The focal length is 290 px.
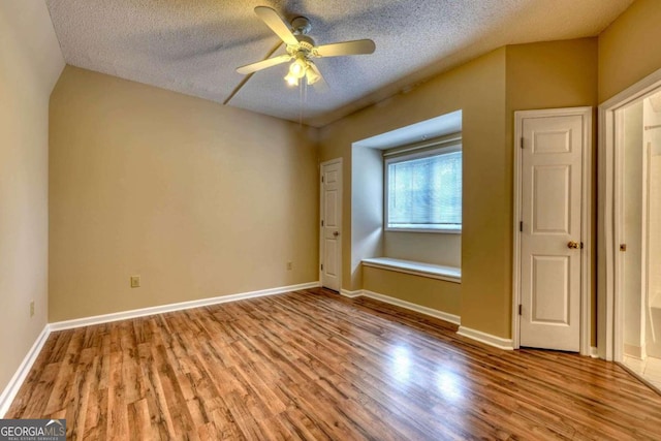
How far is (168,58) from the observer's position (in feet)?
9.18

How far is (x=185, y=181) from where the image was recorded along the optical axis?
3.64 metres

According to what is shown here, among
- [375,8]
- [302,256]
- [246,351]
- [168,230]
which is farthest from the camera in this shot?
[302,256]

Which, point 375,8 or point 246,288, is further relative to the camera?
point 246,288

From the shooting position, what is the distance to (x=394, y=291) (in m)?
3.88

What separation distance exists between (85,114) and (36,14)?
116cm

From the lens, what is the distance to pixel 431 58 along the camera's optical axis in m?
2.75

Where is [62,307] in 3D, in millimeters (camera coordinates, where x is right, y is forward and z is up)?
(-2709, 2938, -877)

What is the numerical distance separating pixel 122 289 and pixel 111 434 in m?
2.11

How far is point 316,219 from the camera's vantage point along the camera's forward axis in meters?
4.89

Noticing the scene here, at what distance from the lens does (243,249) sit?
4105 millimetres

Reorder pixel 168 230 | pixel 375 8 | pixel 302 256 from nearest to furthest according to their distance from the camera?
1. pixel 375 8
2. pixel 168 230
3. pixel 302 256

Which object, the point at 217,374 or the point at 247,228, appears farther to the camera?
the point at 247,228

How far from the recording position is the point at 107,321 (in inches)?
124

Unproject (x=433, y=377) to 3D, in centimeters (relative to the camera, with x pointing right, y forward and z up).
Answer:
(74, 209, -113)

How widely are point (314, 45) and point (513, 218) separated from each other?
221 centimetres

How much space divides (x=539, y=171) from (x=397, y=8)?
1772 millimetres

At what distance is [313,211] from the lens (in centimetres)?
486

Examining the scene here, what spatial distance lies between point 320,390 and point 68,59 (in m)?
3.76

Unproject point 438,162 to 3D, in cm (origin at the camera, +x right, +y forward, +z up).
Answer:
(147, 397, 79)

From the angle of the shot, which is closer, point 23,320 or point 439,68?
point 23,320

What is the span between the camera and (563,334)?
97.3 inches

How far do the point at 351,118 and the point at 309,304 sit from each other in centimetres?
269
